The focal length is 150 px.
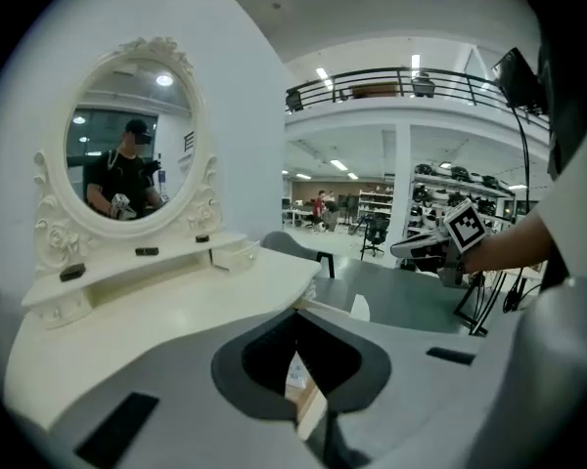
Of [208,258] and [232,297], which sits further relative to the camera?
[208,258]

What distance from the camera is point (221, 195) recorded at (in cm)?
58.9

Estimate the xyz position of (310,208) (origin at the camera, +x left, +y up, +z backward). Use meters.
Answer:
(-0.628, 0.953, -5.336)

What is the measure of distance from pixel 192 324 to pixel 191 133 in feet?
2.04

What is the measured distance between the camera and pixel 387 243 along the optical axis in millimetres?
2153

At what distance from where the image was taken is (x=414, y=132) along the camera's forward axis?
1.76 metres

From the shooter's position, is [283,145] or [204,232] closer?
[204,232]

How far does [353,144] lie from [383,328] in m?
3.92

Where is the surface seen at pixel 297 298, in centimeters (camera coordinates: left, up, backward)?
(-1.2, -17.5, -38.3)

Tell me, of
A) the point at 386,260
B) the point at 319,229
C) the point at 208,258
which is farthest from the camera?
the point at 319,229

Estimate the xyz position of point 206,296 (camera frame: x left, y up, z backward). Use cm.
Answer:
(22.5, -16.1, -33.4)

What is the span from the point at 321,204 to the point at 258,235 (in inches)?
179.32

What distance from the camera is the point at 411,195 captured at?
1865 millimetres

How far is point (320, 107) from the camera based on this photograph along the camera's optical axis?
2.18m

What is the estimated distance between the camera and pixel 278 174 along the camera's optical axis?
92.8cm

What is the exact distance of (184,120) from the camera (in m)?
0.39

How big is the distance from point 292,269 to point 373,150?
12.970ft

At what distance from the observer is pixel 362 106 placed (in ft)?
5.94

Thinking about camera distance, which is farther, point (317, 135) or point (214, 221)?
point (317, 135)

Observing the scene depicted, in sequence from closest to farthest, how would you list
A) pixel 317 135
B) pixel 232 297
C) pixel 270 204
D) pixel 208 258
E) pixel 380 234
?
pixel 232 297 < pixel 208 258 < pixel 270 204 < pixel 317 135 < pixel 380 234

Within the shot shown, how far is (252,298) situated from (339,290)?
28.72 inches

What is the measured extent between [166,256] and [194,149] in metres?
0.40

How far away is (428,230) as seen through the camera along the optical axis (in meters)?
1.85
